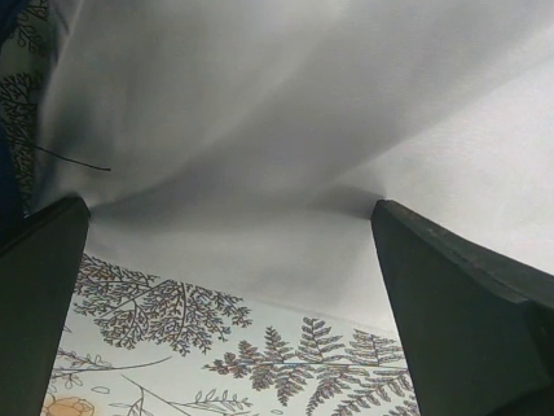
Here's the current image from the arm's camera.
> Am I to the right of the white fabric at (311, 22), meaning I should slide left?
no
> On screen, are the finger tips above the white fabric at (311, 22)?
no
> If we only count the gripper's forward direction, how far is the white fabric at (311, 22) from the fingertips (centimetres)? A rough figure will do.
2 centimetres
